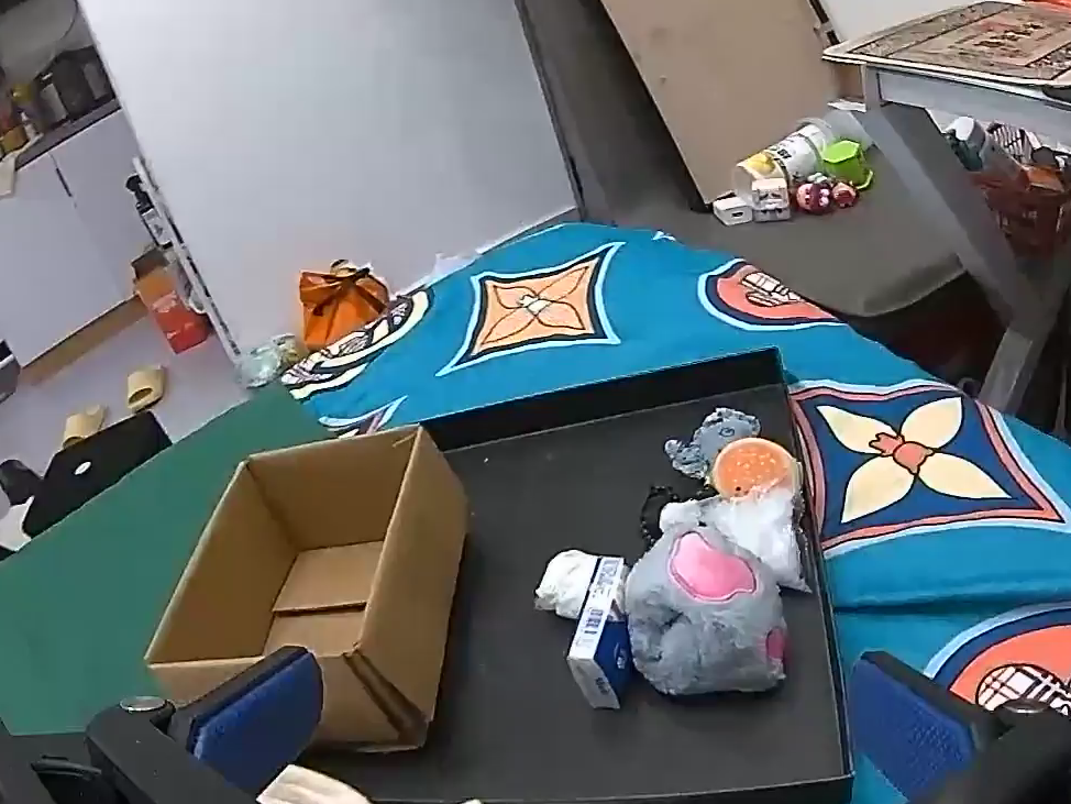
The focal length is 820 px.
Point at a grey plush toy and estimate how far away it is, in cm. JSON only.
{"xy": [702, 603], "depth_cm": 38.3}
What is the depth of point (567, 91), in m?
0.905
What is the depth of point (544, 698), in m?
0.443
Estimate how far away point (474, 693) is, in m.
0.458
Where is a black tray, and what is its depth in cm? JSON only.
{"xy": [561, 469], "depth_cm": 59.1}
